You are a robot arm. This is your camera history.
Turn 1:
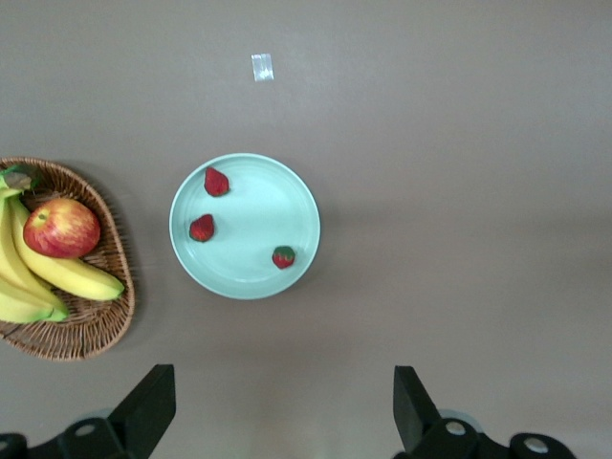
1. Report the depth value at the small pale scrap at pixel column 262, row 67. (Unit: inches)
18.3
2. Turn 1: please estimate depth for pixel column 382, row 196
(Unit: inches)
20.2
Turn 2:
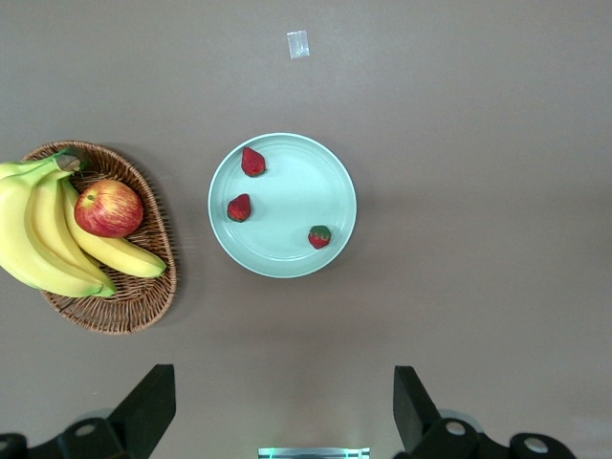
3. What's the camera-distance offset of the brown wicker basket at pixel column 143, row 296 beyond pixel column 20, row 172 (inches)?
5.2
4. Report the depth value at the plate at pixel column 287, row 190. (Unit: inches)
20.0
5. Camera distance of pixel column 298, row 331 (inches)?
22.5
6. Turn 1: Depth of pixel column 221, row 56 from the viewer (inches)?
18.1
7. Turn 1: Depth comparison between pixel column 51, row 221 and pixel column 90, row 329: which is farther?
pixel column 90, row 329
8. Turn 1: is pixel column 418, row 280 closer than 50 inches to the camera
yes
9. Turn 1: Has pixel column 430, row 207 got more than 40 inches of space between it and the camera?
no
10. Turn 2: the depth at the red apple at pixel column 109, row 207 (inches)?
17.6
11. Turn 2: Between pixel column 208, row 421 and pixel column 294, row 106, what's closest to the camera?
pixel column 294, row 106
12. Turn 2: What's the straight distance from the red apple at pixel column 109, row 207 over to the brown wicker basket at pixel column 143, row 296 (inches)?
6.3
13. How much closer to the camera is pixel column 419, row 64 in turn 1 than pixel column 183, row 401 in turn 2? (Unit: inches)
5.6
